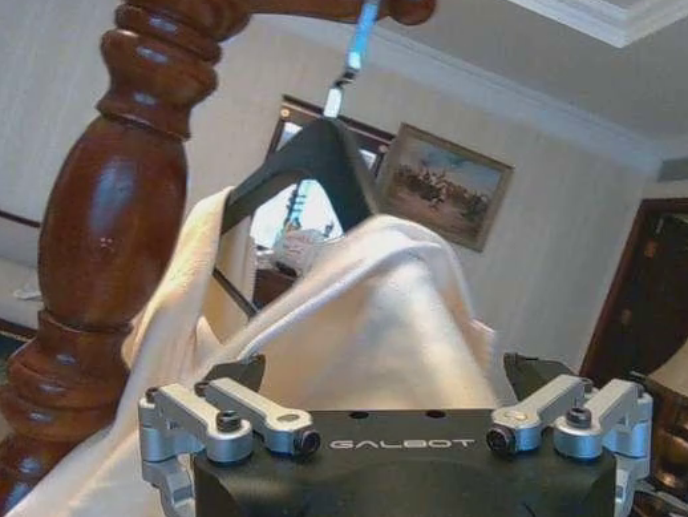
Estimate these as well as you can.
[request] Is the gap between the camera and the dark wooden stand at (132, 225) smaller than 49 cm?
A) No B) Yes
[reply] B
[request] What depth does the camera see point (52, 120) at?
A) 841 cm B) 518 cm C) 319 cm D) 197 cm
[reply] C
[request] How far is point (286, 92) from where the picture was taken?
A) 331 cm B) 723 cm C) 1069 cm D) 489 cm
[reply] A
